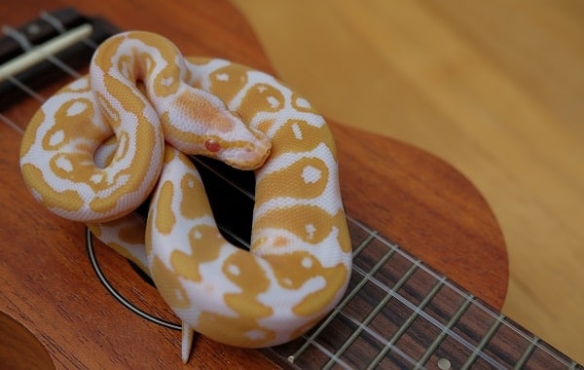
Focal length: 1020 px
From this photo, how wide is the fret wire @ [340, 306]?
It measures about 0.2 centimeters.
I'm curious how long the fret wire @ [340, 306] is.
Roughly 4.6 centimeters at its longest.
depth of the fret wire @ [340, 306]
The fret wire @ [340, 306] sits about 30.6 centimeters away.
What's the straight distance from the ukulele sound hole @ [222, 202] over to the fret wire @ [340, 306]?
I get 5.3 centimeters.
Give me the depth of the ukulele sound hole @ [222, 202].
That's 32.7 centimeters.
